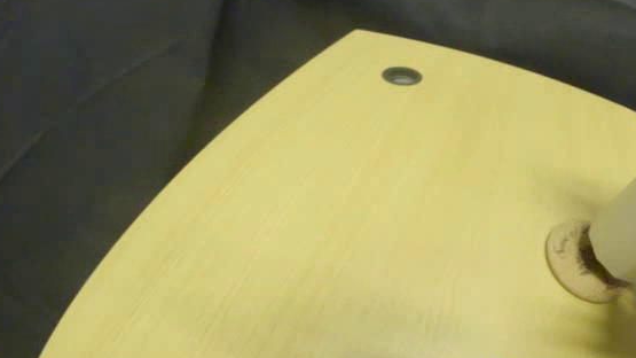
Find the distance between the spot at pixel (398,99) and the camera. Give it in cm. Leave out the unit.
54.3
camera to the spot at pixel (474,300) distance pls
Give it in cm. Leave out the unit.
29.9
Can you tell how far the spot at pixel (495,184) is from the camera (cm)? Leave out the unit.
40.7
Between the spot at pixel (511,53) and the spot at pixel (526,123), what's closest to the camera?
spot at pixel (526,123)
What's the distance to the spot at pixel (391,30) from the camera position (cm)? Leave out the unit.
77.5
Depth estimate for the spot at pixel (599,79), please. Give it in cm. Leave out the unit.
57.9
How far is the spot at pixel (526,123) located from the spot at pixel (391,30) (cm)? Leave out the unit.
43.3
